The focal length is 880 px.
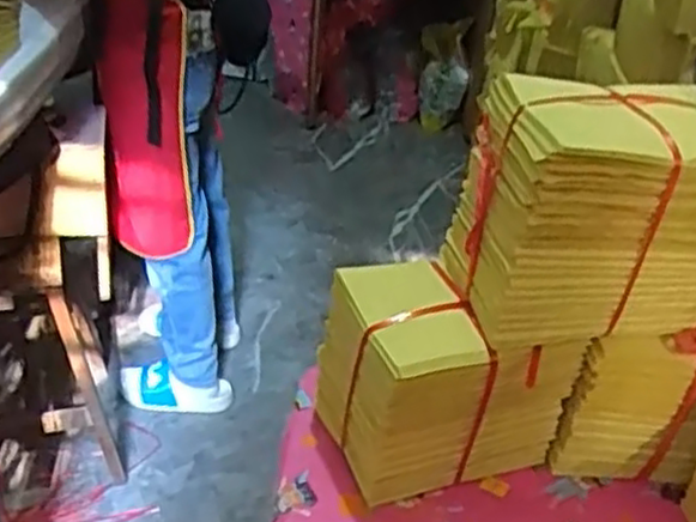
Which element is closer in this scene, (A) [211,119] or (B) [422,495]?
(B) [422,495]

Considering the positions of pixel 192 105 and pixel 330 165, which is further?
pixel 330 165

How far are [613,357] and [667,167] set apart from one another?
0.493 ft

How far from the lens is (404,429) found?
2.067 ft

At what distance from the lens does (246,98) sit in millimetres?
2891

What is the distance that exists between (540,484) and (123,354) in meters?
1.501

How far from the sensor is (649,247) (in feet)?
1.956

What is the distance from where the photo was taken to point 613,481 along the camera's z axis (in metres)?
0.707

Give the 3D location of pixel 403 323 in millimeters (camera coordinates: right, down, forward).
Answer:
(40, 45, 637)

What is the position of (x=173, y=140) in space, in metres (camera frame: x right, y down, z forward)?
(-0.310, -0.214, 1.562)

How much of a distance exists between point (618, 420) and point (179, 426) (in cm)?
130.1

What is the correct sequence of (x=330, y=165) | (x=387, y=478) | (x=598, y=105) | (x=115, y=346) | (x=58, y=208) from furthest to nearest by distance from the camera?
(x=330, y=165) > (x=115, y=346) > (x=58, y=208) > (x=387, y=478) > (x=598, y=105)

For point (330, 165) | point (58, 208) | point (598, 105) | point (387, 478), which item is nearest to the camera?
point (598, 105)

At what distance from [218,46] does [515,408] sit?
3.501 feet

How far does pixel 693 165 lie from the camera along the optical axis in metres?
0.564

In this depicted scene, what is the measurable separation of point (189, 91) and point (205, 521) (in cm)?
76.9

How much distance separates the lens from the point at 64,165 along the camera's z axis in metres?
1.478

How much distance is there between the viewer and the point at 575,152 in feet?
1.769

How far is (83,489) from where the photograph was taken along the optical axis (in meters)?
1.642

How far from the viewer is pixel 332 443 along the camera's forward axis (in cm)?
72.8

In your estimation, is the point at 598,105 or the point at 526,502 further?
the point at 526,502

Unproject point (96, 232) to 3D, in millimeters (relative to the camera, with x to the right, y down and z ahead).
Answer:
(-438, -49, 1534)

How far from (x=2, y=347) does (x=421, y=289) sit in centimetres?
145.4
